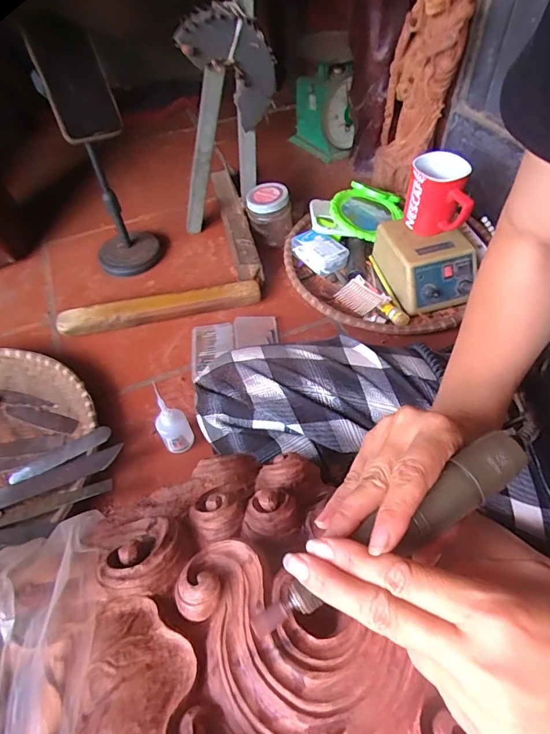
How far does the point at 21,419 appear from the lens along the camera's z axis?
1.850 ft

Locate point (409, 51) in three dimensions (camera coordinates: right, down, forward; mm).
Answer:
(206, -484, 666)

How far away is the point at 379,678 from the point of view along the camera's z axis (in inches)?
8.43

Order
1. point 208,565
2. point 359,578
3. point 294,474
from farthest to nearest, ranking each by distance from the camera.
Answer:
1. point 294,474
2. point 208,565
3. point 359,578

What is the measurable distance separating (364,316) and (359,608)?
48.5 centimetres

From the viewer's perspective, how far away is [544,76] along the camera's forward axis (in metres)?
0.239

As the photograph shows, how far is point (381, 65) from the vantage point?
2.336ft

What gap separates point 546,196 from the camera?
30.8 cm

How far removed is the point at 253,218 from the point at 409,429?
1.835 ft

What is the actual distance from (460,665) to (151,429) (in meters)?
0.451

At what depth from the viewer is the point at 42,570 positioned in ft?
0.914

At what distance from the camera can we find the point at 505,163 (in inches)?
26.65

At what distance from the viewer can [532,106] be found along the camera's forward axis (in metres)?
0.256

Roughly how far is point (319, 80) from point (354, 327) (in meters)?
0.542

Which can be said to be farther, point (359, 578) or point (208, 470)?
point (208, 470)

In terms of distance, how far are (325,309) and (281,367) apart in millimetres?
242

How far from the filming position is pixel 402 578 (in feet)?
0.639

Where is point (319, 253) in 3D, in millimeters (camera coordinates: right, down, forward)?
(70, -180, 689)

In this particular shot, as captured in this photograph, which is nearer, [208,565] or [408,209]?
[208,565]

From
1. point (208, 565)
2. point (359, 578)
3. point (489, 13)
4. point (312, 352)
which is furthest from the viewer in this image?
point (489, 13)

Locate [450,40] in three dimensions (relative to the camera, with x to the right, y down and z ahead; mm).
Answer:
(249, -463, 616)

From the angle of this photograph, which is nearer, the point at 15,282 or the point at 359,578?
the point at 359,578

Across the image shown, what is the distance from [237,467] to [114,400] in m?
0.310
